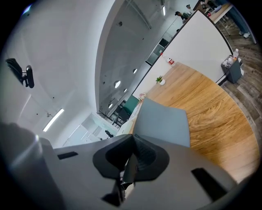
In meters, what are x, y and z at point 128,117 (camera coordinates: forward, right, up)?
(1.723, -0.118, -0.367)

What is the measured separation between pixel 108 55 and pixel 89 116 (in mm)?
3483

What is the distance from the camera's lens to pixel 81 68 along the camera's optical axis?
1.40m

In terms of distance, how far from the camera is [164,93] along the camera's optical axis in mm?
437

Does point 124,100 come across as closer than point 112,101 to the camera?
No

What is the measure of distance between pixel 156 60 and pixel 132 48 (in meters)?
4.47

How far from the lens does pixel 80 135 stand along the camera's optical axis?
2349 mm

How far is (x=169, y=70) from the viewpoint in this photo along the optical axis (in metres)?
0.70

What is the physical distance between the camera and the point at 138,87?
42.81 inches

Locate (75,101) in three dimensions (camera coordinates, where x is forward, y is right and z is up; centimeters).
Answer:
(215.2, -249.0, 12.9)

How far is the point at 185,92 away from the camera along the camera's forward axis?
238 mm

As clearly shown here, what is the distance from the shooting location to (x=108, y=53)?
258.7cm

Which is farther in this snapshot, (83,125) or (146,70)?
(146,70)

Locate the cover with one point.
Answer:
(163, 121)

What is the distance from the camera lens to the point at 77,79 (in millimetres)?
1755

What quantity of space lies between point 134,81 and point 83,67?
18.937ft

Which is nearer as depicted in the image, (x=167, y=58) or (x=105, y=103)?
(x=167, y=58)

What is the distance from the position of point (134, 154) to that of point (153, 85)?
0.98m
